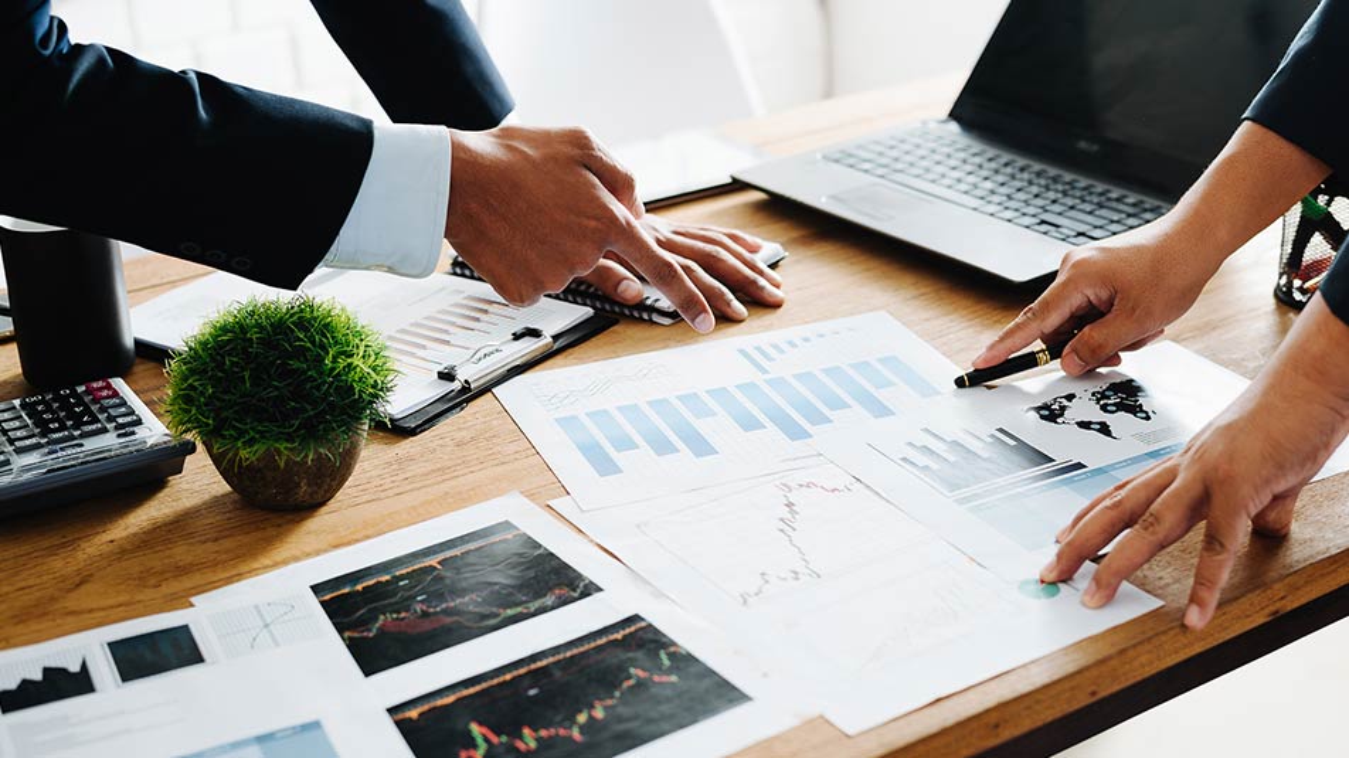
| approx. length of the spiral notebook | 0.2 metres |
| distance between the paper document near (846, 590) and the plant pot near (288, 475) | 0.3 metres |
| the laptop keyboard range from camera | 1.5 metres |
